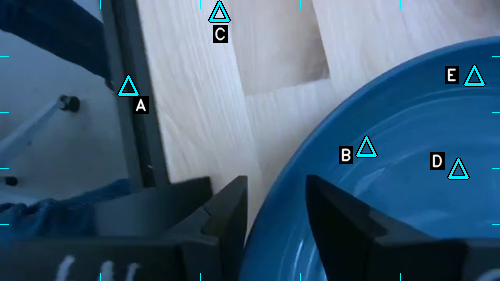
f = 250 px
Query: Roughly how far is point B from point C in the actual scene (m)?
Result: 0.098 meters.
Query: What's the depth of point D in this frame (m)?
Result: 0.120 meters.
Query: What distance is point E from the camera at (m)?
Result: 0.111 meters.
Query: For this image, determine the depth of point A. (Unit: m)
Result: 0.126 meters.
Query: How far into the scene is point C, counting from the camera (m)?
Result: 0.130 meters.
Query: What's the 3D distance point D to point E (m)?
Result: 0.043 meters.
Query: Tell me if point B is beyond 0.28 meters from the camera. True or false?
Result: False.
